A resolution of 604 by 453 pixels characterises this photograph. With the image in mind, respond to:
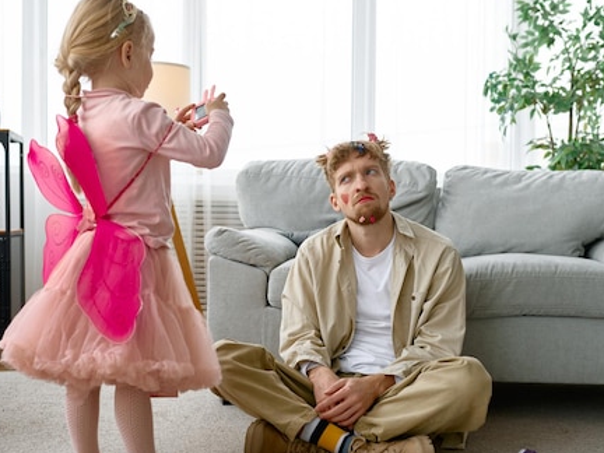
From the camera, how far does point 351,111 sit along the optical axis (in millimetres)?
4745

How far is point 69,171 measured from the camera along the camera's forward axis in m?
1.71

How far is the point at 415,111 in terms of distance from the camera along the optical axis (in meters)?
4.75

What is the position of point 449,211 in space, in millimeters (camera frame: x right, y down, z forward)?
(524, -52, 3016)

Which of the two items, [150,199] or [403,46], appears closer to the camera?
[150,199]

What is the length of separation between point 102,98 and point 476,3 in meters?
3.50

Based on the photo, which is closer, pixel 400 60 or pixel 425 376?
pixel 425 376

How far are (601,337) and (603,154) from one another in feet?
6.37

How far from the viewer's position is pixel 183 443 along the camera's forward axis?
216 centimetres

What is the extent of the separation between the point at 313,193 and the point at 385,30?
6.54 ft

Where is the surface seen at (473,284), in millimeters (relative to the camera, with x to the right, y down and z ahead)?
(495, 168, 2452)

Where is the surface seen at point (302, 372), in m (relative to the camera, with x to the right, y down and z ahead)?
(0.00, 0.36, 2.09)

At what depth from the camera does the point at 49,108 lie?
14.3ft

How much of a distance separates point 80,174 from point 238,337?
1002 mm

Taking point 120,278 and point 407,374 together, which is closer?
point 120,278

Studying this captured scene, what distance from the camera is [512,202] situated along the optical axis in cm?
295

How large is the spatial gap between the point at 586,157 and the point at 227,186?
1.84 m

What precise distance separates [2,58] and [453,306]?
9.84ft

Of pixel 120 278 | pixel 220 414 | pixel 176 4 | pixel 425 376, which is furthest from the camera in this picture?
pixel 176 4

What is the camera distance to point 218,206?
4.55 metres

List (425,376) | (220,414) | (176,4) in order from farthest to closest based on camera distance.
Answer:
(176,4), (220,414), (425,376)

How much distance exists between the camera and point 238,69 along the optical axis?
4574 millimetres

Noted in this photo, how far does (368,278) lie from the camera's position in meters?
2.24
